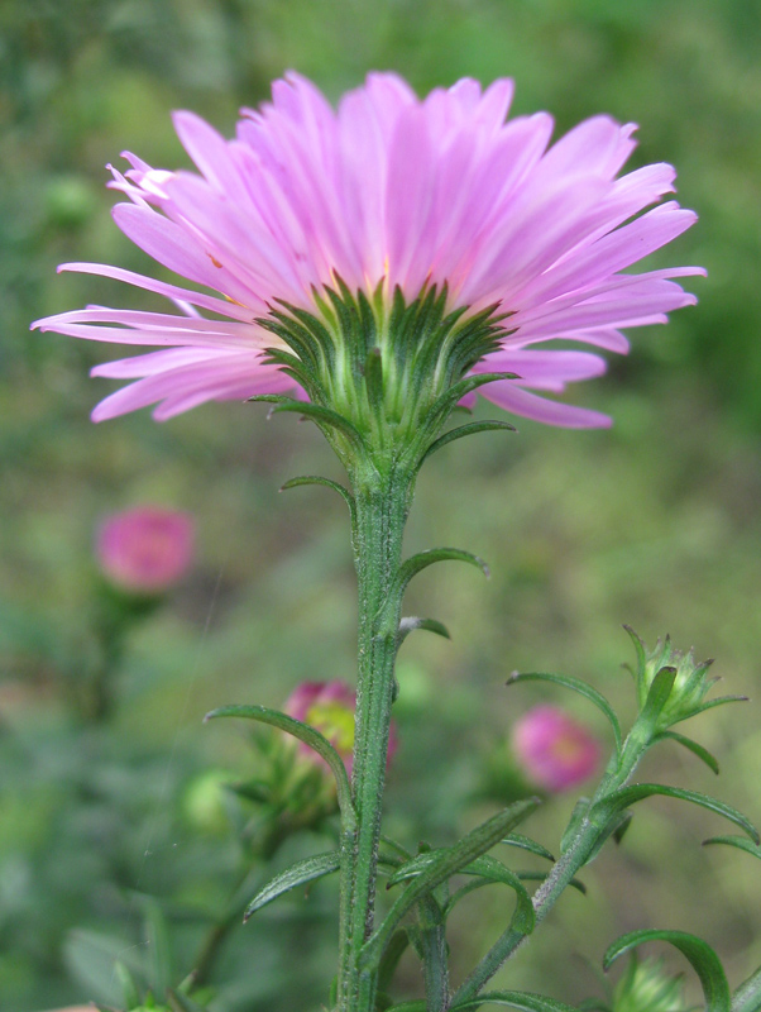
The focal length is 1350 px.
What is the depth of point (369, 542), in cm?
8.6
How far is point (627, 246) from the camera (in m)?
0.088
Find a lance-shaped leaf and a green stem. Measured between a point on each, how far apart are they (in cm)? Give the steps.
Lance-shaped leaf: pixel (446, 870), depth ≈ 7.6 cm
Green stem: pixel (560, 867), depth ≈ 8.2 cm
Offset across the image ≈ 0.7 cm
Depth offset = 8.2 - 7.6 = 0.6 cm
Straight-line distance = sqrt(offset across the image^2 + depth offset^2) = sqrt(0.7^2 + 0.6^2) = 0.9 cm
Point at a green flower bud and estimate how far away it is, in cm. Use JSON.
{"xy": [683, 679], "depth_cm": 8.6}
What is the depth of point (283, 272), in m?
0.087
